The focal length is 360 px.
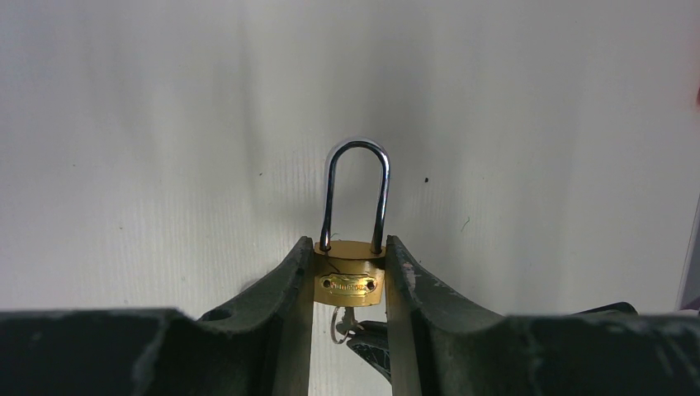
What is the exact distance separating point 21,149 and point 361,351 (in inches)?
9.82

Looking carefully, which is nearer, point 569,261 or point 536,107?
point 536,107

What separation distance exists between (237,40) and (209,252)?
16.1cm

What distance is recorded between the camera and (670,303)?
498 mm

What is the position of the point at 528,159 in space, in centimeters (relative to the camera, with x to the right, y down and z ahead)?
(17.8, -4.1, 36.5)

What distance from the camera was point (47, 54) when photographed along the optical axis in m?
0.223

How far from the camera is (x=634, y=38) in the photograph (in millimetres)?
380

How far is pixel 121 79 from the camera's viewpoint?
0.238 m

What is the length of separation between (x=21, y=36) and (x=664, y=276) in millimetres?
709

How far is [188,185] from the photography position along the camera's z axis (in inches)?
10.44

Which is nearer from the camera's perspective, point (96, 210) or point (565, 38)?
point (96, 210)

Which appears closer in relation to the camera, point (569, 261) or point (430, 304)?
point (430, 304)

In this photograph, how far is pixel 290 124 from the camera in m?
0.280

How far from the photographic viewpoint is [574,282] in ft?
1.395

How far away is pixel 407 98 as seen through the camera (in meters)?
0.308

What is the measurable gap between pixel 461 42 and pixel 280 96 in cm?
16.7

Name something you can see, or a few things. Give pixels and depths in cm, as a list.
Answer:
- small nameplate (350, 285): 14.3 cm

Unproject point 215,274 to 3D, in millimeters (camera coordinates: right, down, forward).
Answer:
(-112, 60, 285)
